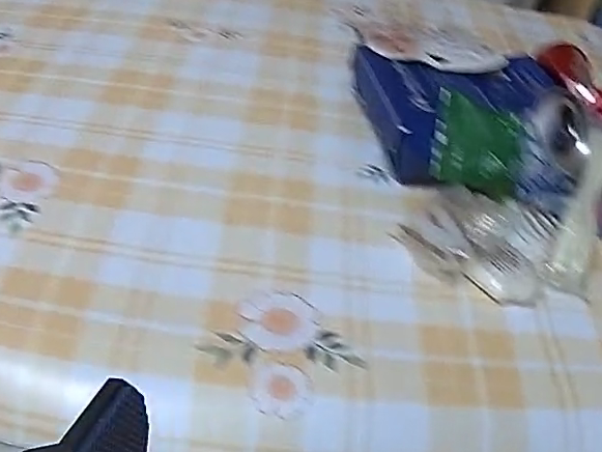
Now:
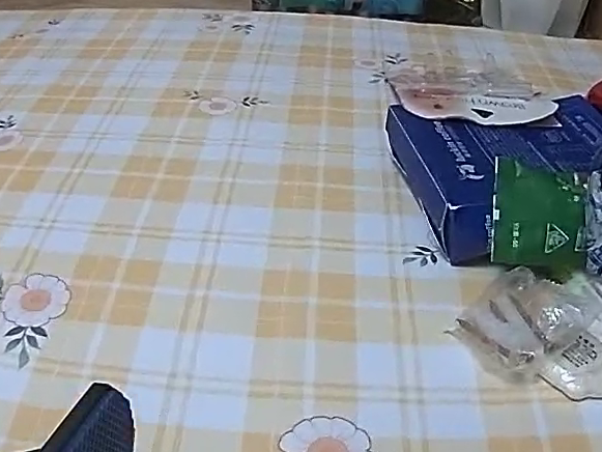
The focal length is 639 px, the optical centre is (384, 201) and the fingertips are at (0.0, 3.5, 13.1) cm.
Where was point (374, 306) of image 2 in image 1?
[328, 209]
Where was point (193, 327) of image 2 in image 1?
[168, 212]
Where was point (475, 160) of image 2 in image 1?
[427, 95]
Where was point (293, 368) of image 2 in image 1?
[254, 252]
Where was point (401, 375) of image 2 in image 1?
[348, 266]
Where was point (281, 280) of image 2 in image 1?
[247, 181]
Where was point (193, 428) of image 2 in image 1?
[164, 294]
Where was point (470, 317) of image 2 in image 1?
[411, 223]
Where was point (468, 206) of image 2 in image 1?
[418, 132]
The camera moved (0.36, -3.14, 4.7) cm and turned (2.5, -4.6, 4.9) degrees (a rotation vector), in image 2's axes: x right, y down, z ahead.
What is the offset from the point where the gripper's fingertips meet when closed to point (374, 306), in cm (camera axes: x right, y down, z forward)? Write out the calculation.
In image 1: (328, 209)
Lens distortion: small
Without the rotation = (328, 209) rotated by (-2.5, 4.6, -4.9) degrees = (381, 239)
Shift in y = 239 - 306 = -67 px
Pixels from centre = 239 - 201 = 38 px
Depth = (focal length * move down - pixels from centre * move ahead) / shift = (639 * (-3.14) - 38 * 4.7) / (-67) = (-2006.46 - 178.6) / (-67) = -2185.06 / (-67) = 32.6 cm
Right of the camera = (x - centre x) * depth / focal length = (374 - 384) * 32.6 / 639 = -0.5 cm
Down from the camera = (y - centre y) * depth / focal length = (306 - 201) * 32.6 / 639 = 5.4 cm
From the fingertips = (right, down, depth) - fingertips = (-0.5, 5.4, 32.6) - (0.0, 3.5, 13.1) = (-0.5, 1.9, 19.5) cm
Is that point where the fingertips would close? no
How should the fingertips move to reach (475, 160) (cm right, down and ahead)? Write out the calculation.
In image 1: (427, 95)
Lens distortion: small
Without the rotation = (427, 95) rotated by (-2.5, 4.6, -4.9) degrees = (470, 117)
Shift in y = 117 - 160 = -43 px
Pixels from centre = 117 - 201 = -84 px
Depth = (focal length * move down - pixels from centre * move ahead) / shift = (639 * (-3.14) - (-84) * 4.7) / (-43) = (-2006.46 - (-394.8)) / (-43) = -1611.66 / (-43) = 37.5 cm
Right of the camera = (x - centre x) * depth / focal length = (475 - 384) * 37.5 / 639 = 5.3 cm
Down from the camera = (y - centre y) * depth / focal length = (160 - 201) * 37.5 / 639 = -2.4 cm
From the fingertips = (right, down, depth) - fingertips = (5.3, -2.4, 37.5) - (0.0, 3.5, 13.1) = (5.3, -5.9, 24.4) cm
Is that point where the fingertips would close? no
